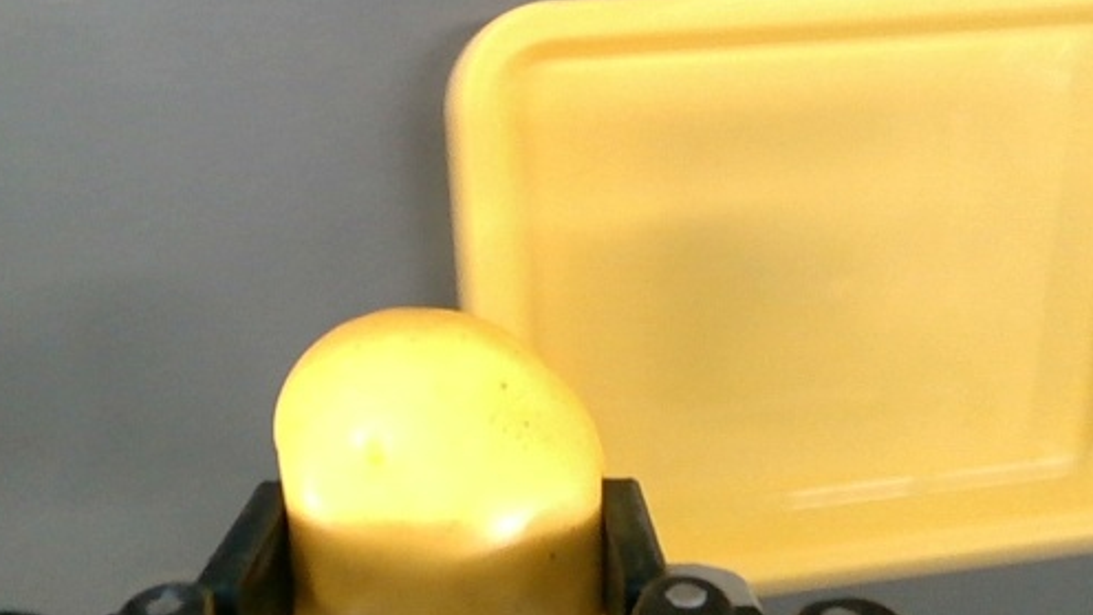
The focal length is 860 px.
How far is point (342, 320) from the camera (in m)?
0.35
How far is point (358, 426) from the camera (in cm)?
13.7
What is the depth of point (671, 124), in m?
0.34
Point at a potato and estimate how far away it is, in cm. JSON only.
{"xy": [433, 437], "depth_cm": 13.6}
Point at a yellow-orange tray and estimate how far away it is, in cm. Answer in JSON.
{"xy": [481, 137], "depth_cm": 31.4}
